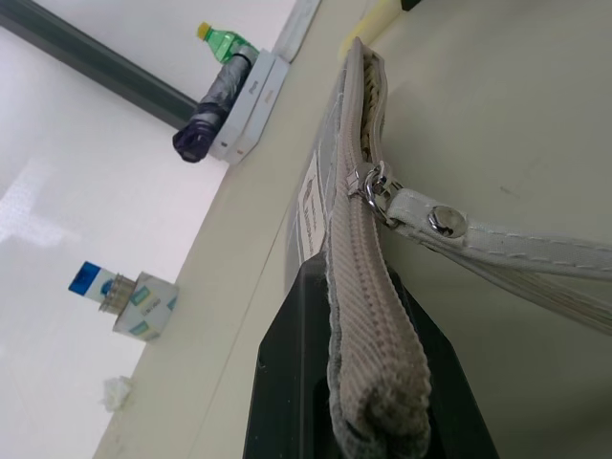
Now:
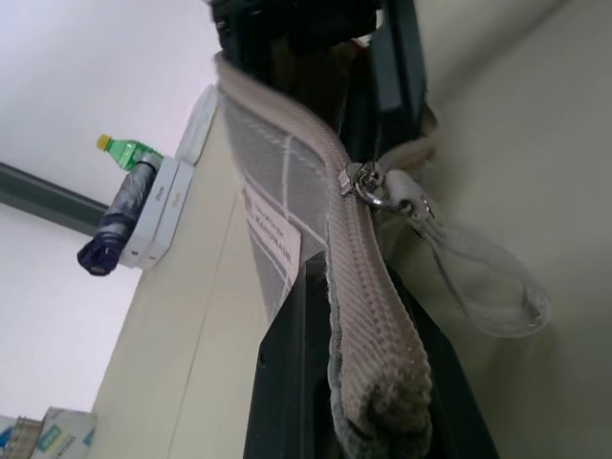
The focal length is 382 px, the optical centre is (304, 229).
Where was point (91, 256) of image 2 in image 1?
[185, 141]
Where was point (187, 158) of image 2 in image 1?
[284, 54]
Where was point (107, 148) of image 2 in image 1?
[206, 38]
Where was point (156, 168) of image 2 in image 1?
[251, 62]
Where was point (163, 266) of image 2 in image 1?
[249, 160]
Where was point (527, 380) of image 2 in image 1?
out of view
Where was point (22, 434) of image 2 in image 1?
[119, 288]
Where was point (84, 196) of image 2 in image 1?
[178, 90]
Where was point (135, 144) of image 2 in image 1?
[233, 36]
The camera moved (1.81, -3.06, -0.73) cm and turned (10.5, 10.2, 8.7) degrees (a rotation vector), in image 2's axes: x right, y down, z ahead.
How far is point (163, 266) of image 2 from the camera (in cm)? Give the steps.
In image 1: (249, 160)
Lens distortion: small
Corrected for the turn = (249, 160) rotated by (-10.5, -10.2, -8.7) degrees = (173, 244)
Shift in y = 244 - 266 = -22 px
Pixels from centre = 244 - 229 = 15 px
Depth = (focal length * move down - pixels from centre * move ahead) / shift = (382 * (-3.06) - 15 * (-0.73)) / (-22) = (-1168.92 - (-10.95)) / (-22) = -1157.97 / (-22) = 52.6 cm
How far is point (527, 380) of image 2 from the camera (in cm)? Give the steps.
In image 1: out of view, so can't triangulate
Depth by eye: about 8.9 cm
